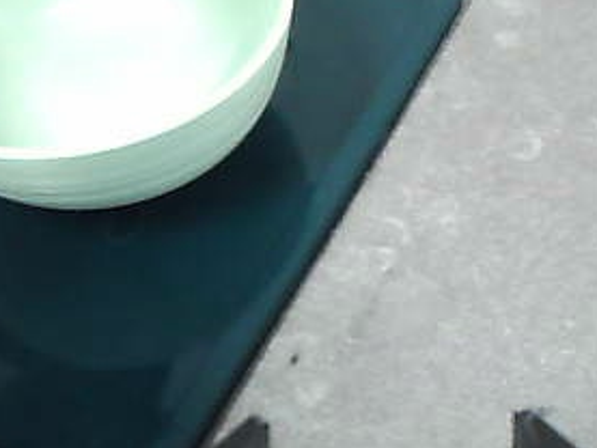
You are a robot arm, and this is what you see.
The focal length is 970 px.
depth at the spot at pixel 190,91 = 0.352 meters
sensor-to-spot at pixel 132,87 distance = 0.356 meters
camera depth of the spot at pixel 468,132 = 0.350 meters
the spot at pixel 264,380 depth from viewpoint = 0.295 meters
